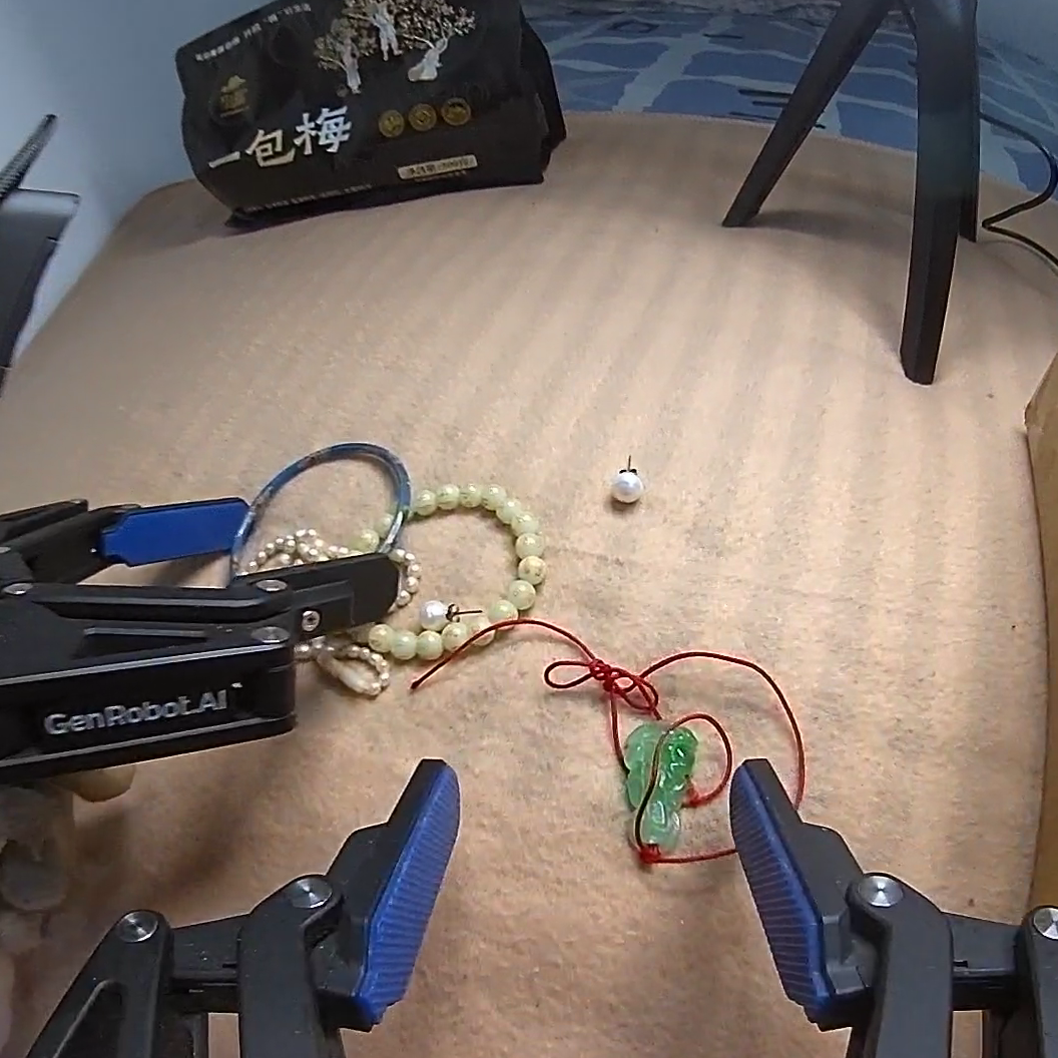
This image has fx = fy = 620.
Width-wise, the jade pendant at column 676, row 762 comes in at 1.4 cm.
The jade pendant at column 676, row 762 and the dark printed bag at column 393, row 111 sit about 34.2 cm from each other.
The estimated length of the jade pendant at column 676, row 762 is 2.8 cm.
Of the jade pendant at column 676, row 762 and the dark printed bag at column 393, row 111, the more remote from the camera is the dark printed bag.
